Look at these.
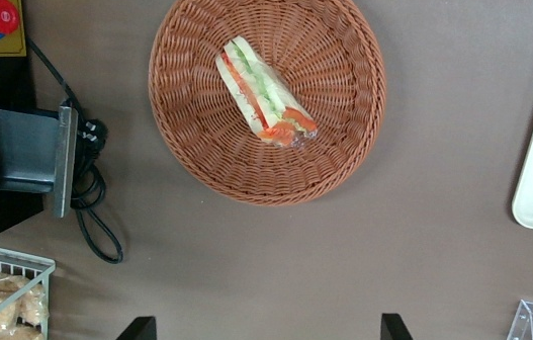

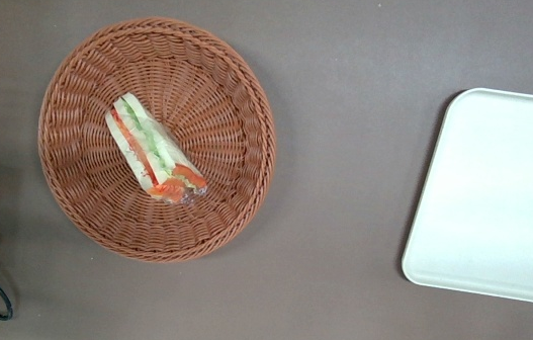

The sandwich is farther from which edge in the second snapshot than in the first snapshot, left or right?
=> Right.
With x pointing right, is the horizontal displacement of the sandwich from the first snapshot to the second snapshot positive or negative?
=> Negative.
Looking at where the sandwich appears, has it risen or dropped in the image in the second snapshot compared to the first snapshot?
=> Dropped.
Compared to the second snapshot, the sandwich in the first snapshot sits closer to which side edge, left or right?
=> Right.
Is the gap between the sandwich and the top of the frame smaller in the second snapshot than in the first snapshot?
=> No.
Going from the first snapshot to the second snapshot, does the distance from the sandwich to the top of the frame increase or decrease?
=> Increase.
